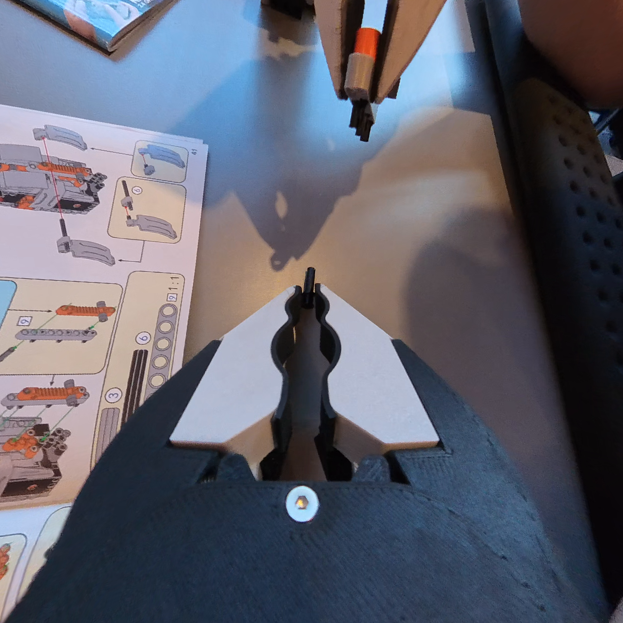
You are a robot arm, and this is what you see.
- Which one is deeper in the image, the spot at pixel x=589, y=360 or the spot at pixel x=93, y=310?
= spot at pixel x=589, y=360
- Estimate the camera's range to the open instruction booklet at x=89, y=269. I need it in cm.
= 12.9
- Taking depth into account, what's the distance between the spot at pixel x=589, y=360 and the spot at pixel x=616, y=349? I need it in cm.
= 1.8
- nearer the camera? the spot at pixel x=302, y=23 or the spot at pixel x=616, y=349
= spot at pixel x=616, y=349
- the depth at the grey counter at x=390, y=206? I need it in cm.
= 19.0
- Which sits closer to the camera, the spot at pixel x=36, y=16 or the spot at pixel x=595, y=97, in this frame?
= spot at pixel x=36, y=16
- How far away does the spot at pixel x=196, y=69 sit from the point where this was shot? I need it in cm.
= 17.8
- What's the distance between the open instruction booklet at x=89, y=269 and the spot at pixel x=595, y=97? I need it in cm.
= 40.1
